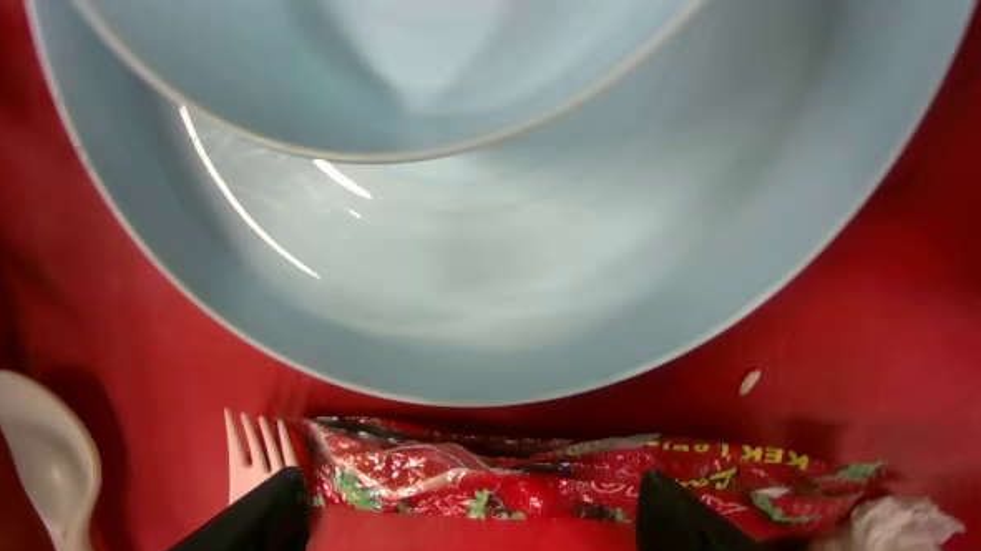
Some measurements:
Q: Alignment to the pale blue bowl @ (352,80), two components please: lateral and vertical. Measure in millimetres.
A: Lining the jaws up with the pale blue bowl @ (352,80) requires a translation of 29 millimetres to the left and 65 millimetres up.
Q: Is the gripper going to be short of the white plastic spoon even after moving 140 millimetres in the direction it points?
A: no
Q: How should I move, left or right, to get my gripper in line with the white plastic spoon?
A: Relative to the end effector, the white plastic spoon falls on the left.
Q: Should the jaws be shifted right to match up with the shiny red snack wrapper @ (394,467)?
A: no
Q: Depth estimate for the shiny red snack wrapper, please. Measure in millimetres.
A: In camera coordinates, the shiny red snack wrapper has a depth of 147 millimetres.
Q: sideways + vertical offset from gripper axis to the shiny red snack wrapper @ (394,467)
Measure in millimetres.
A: Aligning the claw with the shiny red snack wrapper @ (394,467) in the end effector's frame takes 21 millimetres to the left and 32 millimetres down.
